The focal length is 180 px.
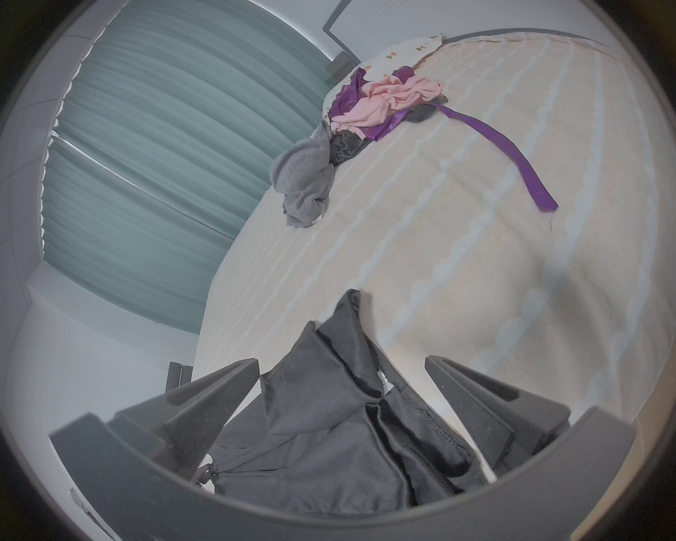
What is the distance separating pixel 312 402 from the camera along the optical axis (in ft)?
0.543

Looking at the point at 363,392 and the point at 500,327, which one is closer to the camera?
the point at 500,327

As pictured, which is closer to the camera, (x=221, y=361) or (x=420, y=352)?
(x=420, y=352)

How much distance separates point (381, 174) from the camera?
270 mm

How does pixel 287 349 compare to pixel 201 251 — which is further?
pixel 201 251

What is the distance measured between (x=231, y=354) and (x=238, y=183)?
54.38 inches

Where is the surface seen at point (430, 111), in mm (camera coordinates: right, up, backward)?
(165, 284, -239)

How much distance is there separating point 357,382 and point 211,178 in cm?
167.2

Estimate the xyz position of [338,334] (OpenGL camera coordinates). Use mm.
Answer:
(0, -66, -183)

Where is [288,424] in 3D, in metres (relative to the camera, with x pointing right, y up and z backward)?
(-0.058, -0.182, -0.173)

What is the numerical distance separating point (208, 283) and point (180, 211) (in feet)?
2.661

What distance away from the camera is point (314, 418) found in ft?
0.505

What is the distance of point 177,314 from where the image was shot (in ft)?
5.753

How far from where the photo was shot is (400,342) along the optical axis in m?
0.148

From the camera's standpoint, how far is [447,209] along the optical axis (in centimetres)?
16.5

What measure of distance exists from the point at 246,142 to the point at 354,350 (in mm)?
1596

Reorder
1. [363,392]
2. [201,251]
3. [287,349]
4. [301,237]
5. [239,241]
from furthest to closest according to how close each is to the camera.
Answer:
[201,251] > [239,241] > [301,237] > [287,349] > [363,392]

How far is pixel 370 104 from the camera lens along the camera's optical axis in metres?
0.301

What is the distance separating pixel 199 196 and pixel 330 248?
156.5cm

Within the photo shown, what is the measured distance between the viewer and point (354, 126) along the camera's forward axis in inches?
13.76

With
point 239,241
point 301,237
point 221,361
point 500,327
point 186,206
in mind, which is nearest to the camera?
point 500,327

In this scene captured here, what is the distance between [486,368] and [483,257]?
85 millimetres

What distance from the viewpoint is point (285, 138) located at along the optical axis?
1214 mm
